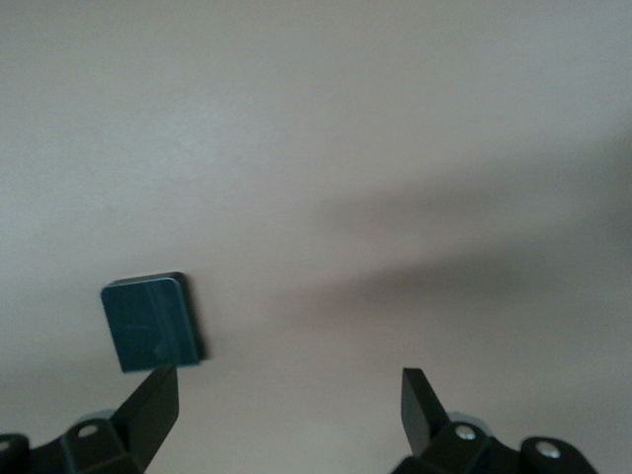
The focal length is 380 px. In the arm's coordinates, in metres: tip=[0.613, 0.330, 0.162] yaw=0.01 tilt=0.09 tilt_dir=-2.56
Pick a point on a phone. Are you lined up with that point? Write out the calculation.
Phone: pixel (151, 322)
Spot straight below the gripper: (318, 276)
Offset right in the image: about -0.144 m
Offset up in the image: about -0.040 m
Image right, in the arm's axes = (cos(yaw), sin(yaw)) = (cos(0.01), sin(0.01)) = (1.000, 0.010)
Image up, in the arm's axes = (-sin(yaw), cos(yaw)) = (-0.010, 1.000)
Move = offset right * image right + offset up * image up = -0.144 * (1.000, 0.010) + (-0.040) * (-0.010, 1.000) = (-0.144, -0.041) m
New position = tip + move = (0.613, 0.330) + (-0.144, -0.041) = (0.469, 0.289) m
Length of the move = sqrt((-0.144)^2 + (-0.041)^2) = 0.150 m
Lined up (within 0.02 m)? 0.150 >= 0.02, so no
